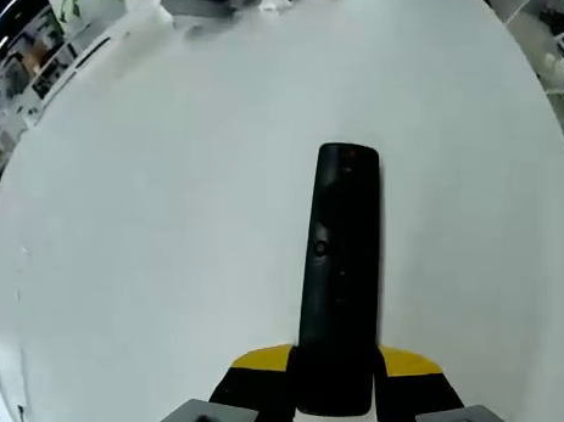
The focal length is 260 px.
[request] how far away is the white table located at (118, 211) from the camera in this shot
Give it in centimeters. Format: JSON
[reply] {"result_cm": 18.5}
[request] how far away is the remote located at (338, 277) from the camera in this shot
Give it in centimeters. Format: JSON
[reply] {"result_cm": 11.8}
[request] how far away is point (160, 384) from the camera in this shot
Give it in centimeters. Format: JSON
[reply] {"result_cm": 12.6}
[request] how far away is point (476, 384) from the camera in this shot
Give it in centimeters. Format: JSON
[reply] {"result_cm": 8.8}
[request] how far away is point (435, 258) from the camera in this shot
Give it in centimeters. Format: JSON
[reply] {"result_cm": 12.4}
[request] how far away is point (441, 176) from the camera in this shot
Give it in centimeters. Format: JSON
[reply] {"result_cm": 14.3}
